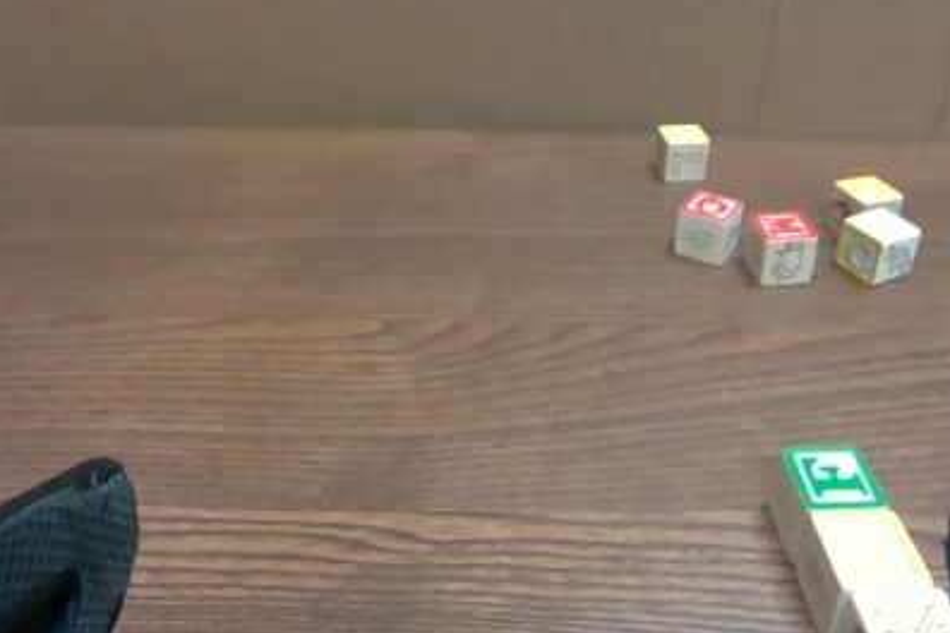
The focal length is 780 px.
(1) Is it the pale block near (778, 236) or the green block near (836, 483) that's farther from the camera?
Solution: the pale block
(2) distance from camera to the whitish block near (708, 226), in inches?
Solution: approximately 17.5 inches
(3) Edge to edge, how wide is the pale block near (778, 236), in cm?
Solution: approximately 3.8 centimeters
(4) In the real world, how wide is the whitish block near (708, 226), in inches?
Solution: approximately 1.4 inches
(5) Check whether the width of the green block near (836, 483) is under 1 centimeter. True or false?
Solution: false
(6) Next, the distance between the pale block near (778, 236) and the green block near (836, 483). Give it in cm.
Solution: approximately 17.3 centimeters
